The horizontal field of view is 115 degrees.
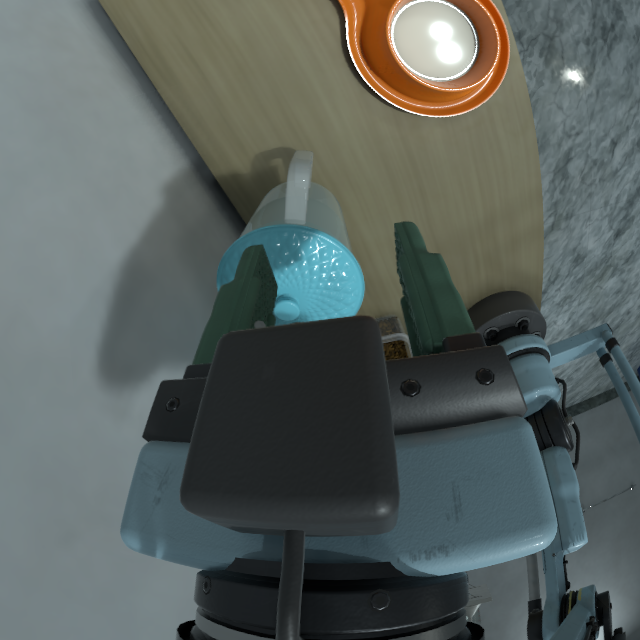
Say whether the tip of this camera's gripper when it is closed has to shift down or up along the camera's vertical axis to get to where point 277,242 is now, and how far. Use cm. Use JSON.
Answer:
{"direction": "up", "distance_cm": 2.6}

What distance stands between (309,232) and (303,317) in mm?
76

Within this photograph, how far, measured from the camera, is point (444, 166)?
0.312 metres

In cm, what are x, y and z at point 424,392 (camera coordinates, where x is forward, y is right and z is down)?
(6.6, 2.3, 1.6)

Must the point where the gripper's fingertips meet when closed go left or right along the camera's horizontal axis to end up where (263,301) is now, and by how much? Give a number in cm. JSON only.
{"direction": "left", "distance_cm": 3.1}

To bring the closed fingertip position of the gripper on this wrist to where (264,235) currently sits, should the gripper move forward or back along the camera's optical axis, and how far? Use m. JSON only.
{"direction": "forward", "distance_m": 0.073}

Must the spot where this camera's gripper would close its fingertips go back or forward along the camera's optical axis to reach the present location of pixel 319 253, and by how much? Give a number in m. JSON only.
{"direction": "forward", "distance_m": 0.080}

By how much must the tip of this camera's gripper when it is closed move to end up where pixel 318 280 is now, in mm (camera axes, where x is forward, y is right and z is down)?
(91, -7, 1)

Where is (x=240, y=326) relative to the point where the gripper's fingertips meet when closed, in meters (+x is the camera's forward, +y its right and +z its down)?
(-0.045, -0.034, 0.034)

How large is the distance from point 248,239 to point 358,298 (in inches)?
4.14

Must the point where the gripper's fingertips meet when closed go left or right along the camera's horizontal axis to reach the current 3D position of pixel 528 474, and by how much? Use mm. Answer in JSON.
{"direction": "right", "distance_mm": 34}

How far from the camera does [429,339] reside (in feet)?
0.293

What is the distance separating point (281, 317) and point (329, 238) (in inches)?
2.90

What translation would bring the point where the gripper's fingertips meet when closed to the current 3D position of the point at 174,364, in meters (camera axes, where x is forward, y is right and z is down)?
(0.070, -0.117, 0.066)

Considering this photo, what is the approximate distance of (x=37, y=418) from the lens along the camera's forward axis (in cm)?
11.2

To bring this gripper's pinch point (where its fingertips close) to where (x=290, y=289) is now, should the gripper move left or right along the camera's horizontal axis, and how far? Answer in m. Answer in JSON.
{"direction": "left", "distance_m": 0.029}

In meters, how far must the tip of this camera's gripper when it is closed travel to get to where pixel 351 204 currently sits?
0.225

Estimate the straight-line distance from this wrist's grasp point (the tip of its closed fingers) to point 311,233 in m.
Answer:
0.082

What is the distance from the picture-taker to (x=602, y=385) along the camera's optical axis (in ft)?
7.368

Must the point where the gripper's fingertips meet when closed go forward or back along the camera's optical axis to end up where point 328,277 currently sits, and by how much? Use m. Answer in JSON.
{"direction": "forward", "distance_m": 0.091}
